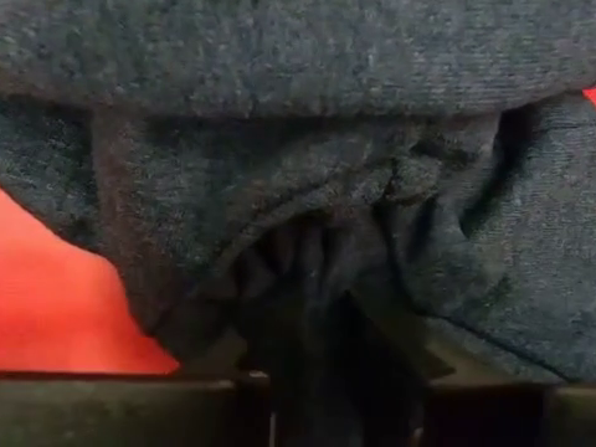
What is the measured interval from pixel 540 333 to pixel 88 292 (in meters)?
0.112

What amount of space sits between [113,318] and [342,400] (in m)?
0.060

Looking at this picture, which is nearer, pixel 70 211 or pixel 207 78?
pixel 207 78

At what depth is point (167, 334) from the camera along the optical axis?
9.5cm

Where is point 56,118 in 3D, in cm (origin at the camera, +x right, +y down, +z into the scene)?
(-5.0, -2.2, 7.9)

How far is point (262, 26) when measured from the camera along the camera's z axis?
0.208ft

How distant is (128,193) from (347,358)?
6.1cm

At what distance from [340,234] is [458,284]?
30 millimetres

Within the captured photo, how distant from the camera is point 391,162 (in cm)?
8.6

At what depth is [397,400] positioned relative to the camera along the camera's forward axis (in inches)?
2.62

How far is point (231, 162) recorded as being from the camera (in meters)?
0.080

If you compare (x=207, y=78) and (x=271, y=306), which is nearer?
(x=207, y=78)

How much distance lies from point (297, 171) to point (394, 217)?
0.094 feet

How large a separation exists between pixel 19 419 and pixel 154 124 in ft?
0.176

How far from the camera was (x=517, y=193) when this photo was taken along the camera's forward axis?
0.315ft

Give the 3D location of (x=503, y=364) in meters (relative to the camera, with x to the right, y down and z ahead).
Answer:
(0.049, 0.034, 0.099)

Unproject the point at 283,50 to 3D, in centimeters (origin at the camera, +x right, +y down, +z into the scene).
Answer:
(-0.2, -2.8, 6.4)

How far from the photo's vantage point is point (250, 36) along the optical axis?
6.4cm

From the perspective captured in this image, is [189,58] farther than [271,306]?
No

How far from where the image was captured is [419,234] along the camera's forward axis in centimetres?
9.5

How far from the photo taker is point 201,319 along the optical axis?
9.3cm
